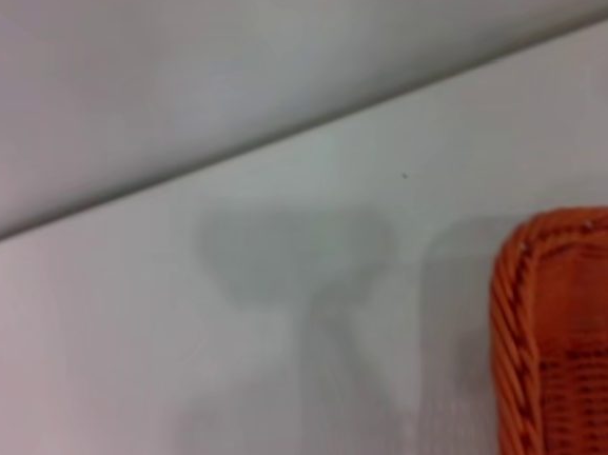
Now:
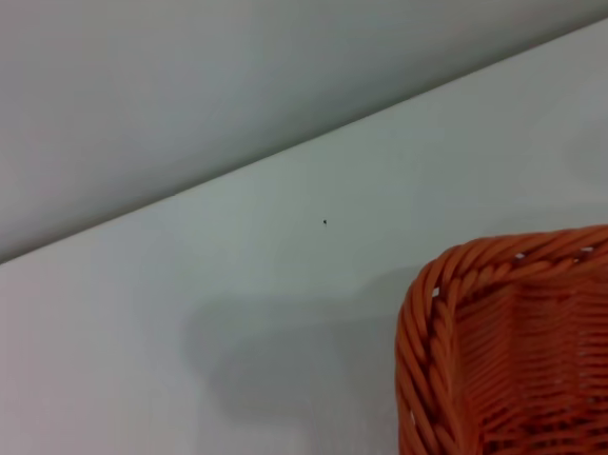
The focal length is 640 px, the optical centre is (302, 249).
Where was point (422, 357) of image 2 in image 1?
[510, 297]
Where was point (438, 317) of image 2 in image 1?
[525, 267]
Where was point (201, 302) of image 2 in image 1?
[306, 236]
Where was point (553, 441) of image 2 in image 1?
[589, 365]
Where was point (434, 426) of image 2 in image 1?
[518, 347]
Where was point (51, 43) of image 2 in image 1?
[220, 23]
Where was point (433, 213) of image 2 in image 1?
[505, 172]
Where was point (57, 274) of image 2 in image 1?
[186, 203]
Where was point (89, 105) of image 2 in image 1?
[233, 69]
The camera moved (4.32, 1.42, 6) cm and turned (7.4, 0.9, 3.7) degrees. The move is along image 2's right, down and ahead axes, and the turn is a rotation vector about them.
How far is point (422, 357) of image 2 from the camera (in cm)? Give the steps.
Match in image 1: (510, 297)
Lens distortion: small
Corrected for the turn = (510, 297) rotated by (-7.4, -0.9, -3.7) degrees = (508, 367)
Shift in x = 508 - 422 = 86 px
Pixels from centre = 508 - 302 = 206 px
Depth = (focal length * move right - pixels from centre * move ahead) / shift = (640 * 4.32 - 206 * 6) / 86 = (2764.8 - 1236) / 86 = 1528.8 / 86 = 17.8 cm
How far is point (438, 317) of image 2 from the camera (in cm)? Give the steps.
Match in image 1: (525, 267)
Lens distortion: small
Corrected for the turn = (525, 267) rotated by (-7.4, -0.9, -3.7) degrees = (519, 336)
Shift in x = 519 - 438 = 81 px
Pixels from centre = 519 - 302 = 217 px
Depth = (focal length * move right - pixels from centre * move ahead) / shift = (640 * 4.32 - 217 * 6) / 81 = (2764.8 - 1302) / 81 = 1462.8 / 81 = 18.1 cm
